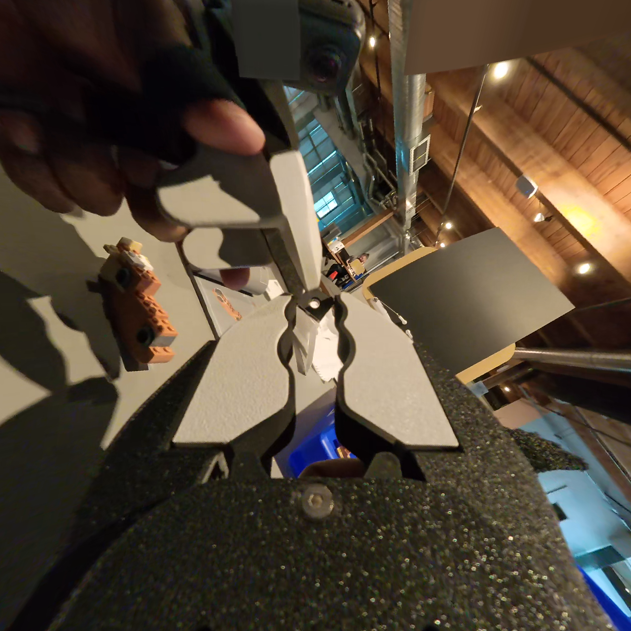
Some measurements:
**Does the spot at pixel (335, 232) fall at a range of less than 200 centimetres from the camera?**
no

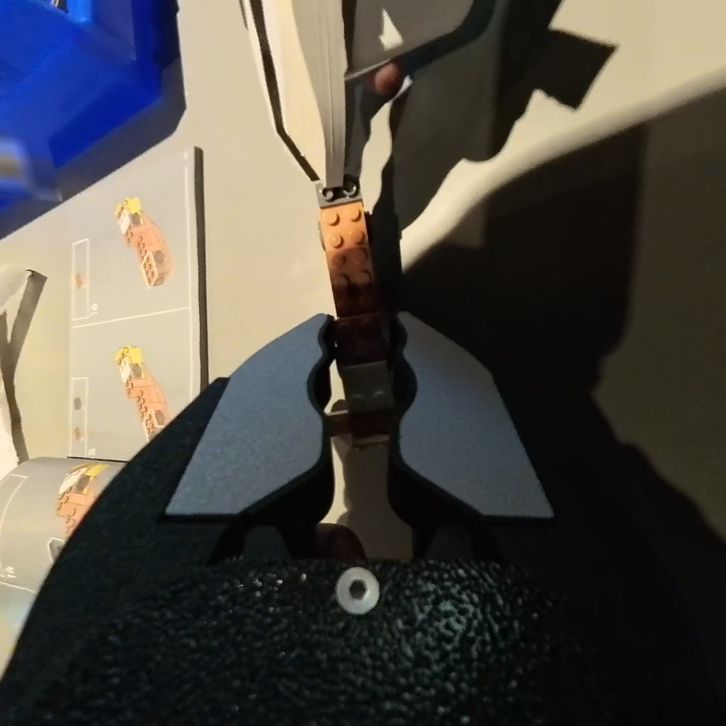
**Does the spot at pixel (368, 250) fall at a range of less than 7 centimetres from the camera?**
no

